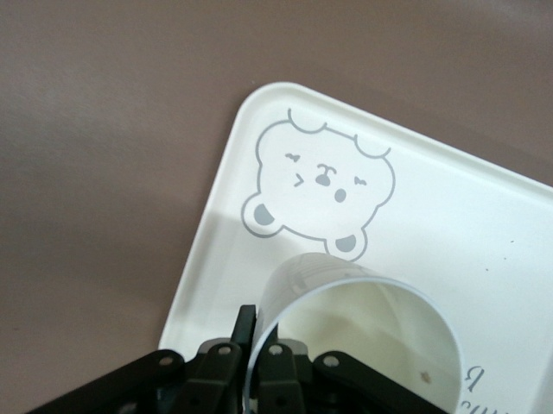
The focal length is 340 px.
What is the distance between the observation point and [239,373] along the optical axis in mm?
117

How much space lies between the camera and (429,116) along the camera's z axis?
244 mm

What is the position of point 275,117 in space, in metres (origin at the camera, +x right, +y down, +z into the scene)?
(-0.003, -0.063, 0.227)

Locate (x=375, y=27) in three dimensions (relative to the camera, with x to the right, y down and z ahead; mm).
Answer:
(68, -130, 234)

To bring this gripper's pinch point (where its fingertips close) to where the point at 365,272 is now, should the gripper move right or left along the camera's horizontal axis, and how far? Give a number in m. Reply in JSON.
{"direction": "right", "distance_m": 0.056}

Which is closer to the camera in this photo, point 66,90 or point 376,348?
point 376,348

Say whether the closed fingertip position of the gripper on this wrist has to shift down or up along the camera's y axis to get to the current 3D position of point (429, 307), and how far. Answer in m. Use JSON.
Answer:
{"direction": "up", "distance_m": 0.024}

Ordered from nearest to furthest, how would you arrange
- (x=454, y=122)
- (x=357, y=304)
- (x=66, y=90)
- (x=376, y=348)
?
(x=376, y=348) → (x=357, y=304) → (x=66, y=90) → (x=454, y=122)

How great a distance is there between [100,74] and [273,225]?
15.1 cm

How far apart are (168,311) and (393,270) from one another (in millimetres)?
164

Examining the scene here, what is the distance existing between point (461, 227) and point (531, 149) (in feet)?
0.27

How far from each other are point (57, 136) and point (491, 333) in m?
0.35

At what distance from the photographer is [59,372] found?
8.94 inches

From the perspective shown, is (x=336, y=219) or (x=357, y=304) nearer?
(x=357, y=304)

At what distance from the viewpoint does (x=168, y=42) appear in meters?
0.22

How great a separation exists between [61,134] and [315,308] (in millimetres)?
197

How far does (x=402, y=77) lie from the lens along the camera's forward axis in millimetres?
239

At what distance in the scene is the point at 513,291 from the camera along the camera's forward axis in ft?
0.86

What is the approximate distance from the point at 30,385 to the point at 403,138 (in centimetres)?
30.8

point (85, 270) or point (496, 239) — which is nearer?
point (85, 270)

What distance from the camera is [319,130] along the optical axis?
0.762ft

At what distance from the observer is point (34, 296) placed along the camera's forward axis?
0.727 feet

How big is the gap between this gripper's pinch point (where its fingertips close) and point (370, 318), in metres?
0.06

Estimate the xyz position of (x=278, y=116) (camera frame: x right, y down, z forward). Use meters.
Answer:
(0.000, -0.064, 0.228)

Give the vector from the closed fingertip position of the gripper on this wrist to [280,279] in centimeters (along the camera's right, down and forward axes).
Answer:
(1.1, -2.2, 3.1)

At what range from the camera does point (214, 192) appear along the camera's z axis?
0.22m

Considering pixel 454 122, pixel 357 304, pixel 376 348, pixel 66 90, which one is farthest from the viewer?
pixel 454 122
